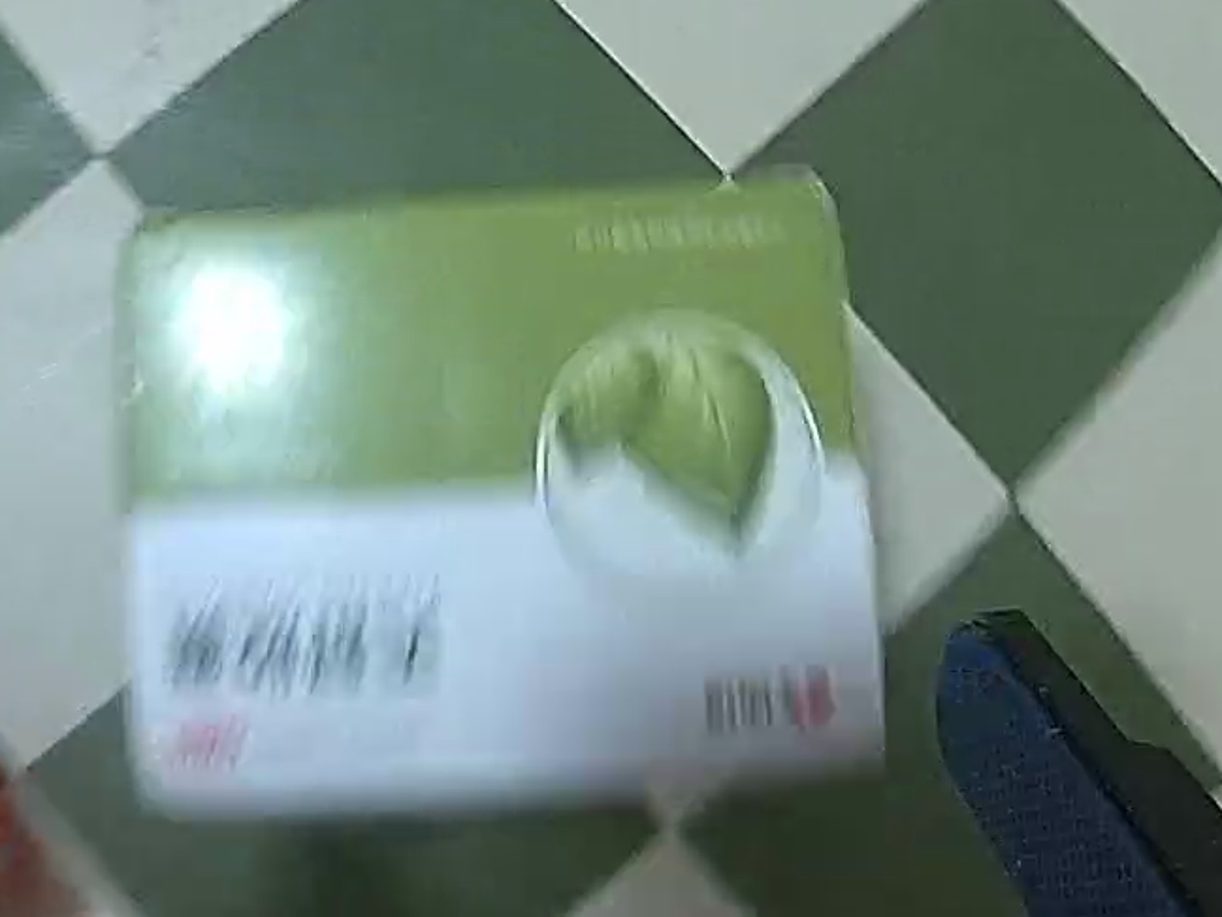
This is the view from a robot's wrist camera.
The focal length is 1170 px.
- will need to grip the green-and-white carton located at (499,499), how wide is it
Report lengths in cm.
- 8.4 cm
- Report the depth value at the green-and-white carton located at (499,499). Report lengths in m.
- Roughly 0.126 m from the viewpoint.
